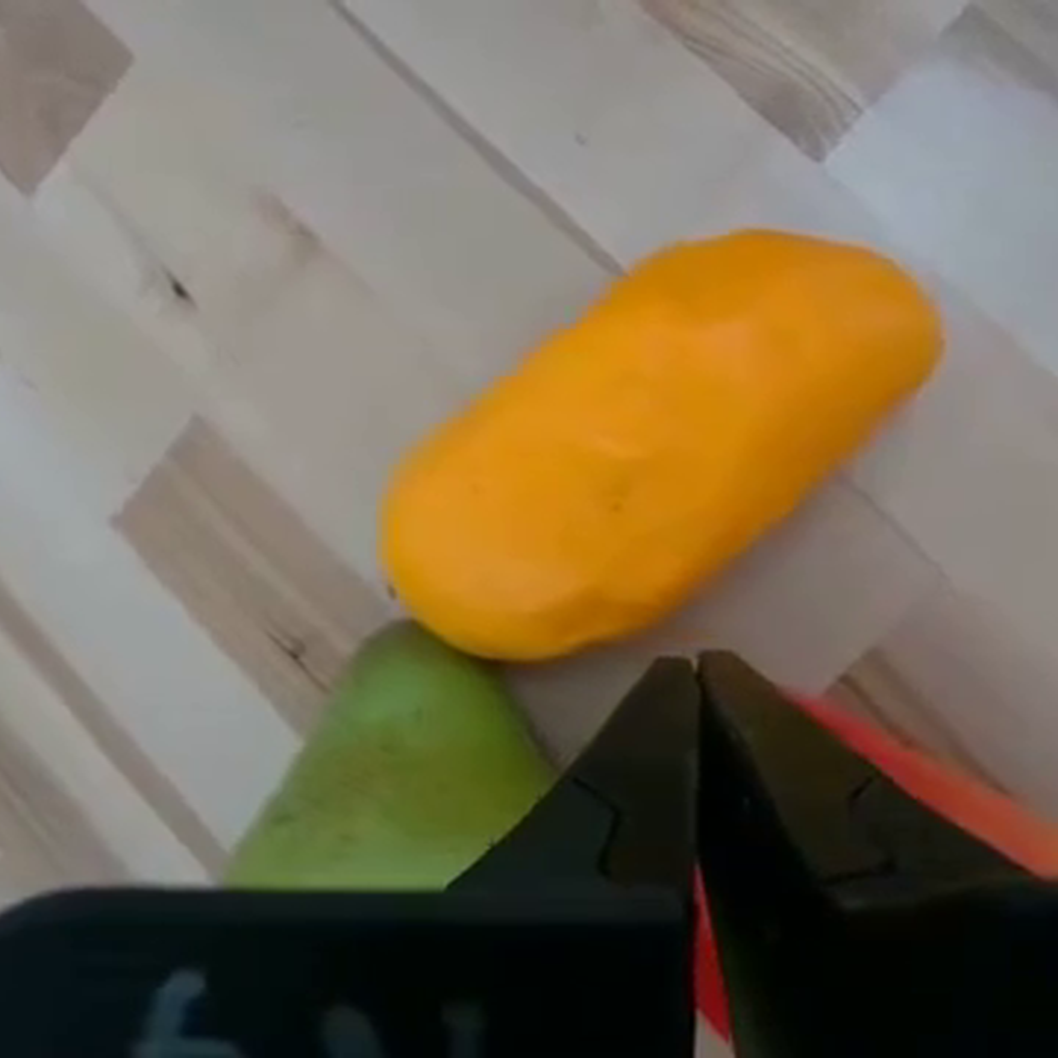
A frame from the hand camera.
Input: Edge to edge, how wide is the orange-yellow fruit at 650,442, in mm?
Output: Just about 49mm.
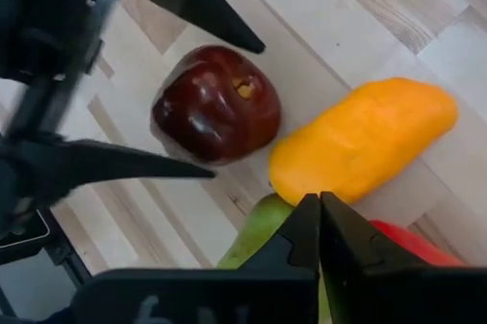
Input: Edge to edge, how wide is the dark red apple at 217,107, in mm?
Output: Just about 66mm.
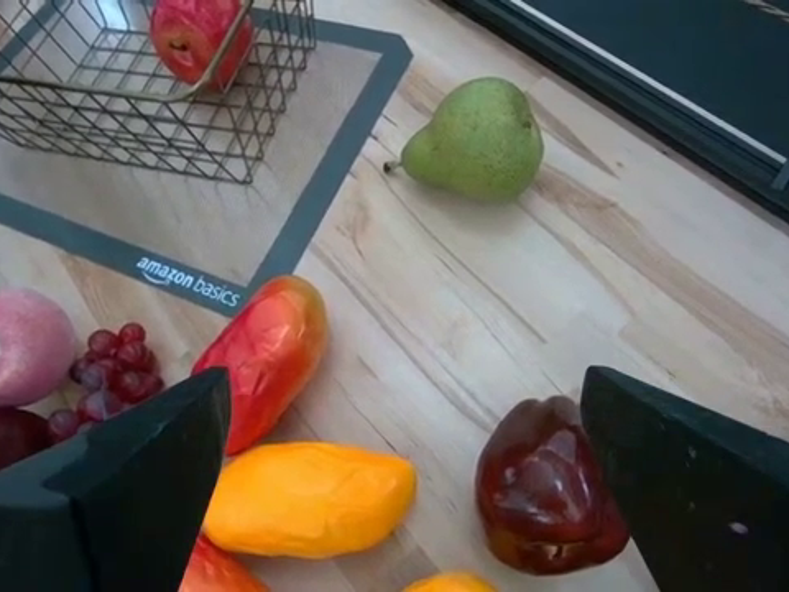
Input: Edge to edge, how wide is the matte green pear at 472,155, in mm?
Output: Just about 77mm.
